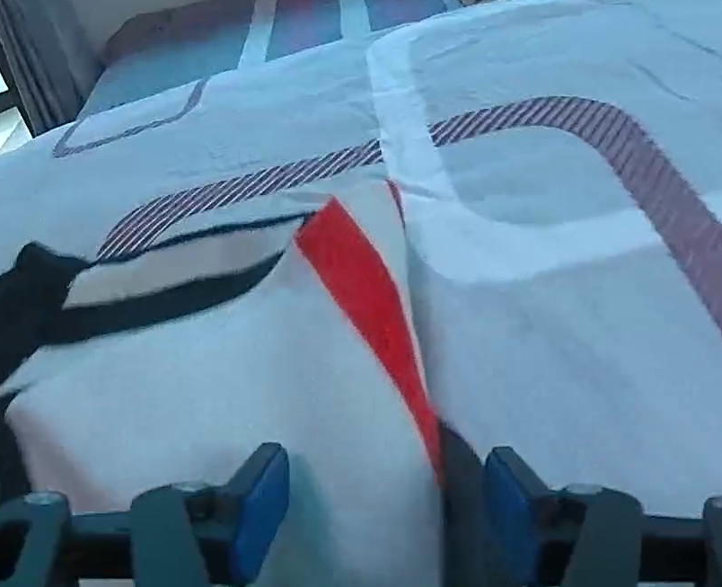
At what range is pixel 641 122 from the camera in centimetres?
27.5

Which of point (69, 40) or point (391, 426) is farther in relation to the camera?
point (69, 40)

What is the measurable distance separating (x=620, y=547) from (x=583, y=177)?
0.208 meters

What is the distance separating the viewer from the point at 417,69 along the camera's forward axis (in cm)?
36.3

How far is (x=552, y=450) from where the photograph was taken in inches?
6.94

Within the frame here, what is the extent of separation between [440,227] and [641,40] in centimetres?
18.6

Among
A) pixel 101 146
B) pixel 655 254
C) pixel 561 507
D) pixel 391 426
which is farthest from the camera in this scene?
pixel 101 146

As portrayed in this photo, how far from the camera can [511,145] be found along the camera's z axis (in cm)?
28.7

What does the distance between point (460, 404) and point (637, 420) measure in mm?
52

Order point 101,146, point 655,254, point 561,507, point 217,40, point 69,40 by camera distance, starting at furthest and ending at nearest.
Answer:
point 69,40 > point 217,40 > point 101,146 > point 655,254 > point 561,507

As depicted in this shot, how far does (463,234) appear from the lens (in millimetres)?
252

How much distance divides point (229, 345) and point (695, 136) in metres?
0.211

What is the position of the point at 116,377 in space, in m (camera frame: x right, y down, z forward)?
(-0.083, 0.028, 0.215)

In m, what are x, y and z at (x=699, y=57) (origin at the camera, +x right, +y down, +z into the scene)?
(0.177, -0.125, 0.305)

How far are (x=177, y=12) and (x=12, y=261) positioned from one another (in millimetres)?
1554

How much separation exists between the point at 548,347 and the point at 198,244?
0.151 m

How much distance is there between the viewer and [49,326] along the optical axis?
268 millimetres

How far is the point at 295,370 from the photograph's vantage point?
19.6 cm

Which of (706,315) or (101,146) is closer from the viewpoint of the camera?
(706,315)

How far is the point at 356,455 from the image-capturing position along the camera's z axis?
0.167m

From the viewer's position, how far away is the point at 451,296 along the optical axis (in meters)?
0.229

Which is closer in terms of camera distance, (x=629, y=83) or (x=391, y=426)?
(x=391, y=426)

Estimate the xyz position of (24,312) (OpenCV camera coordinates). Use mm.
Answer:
(-153, 8, 278)
